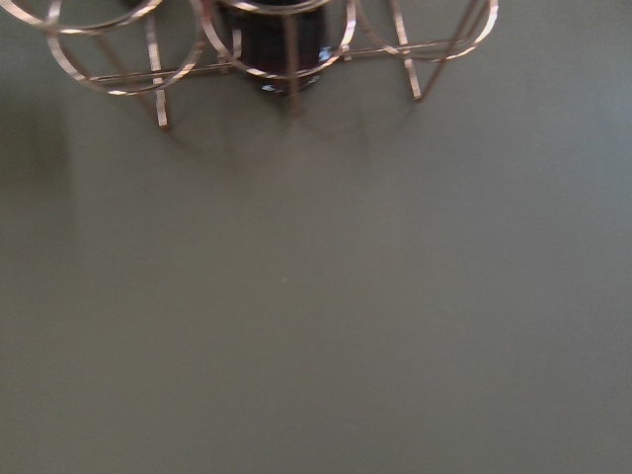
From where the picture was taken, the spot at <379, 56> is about 348 mm away.
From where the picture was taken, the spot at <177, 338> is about 315 mm away.
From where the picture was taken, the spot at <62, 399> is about 307 mm away.
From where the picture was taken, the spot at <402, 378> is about 316 mm away.
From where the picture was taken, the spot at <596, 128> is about 347 mm away.
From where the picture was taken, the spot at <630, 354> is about 323 mm away.
